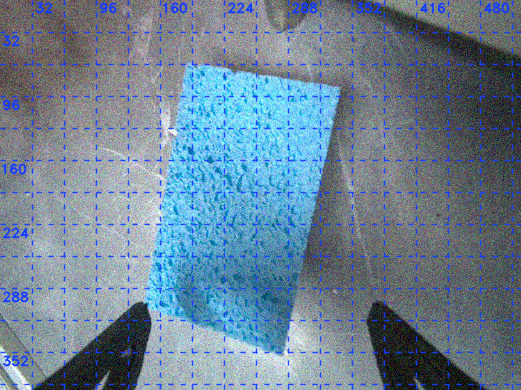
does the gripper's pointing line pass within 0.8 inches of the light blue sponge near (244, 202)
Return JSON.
{"value": false}
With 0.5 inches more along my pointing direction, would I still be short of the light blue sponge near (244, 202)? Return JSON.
{"value": true}
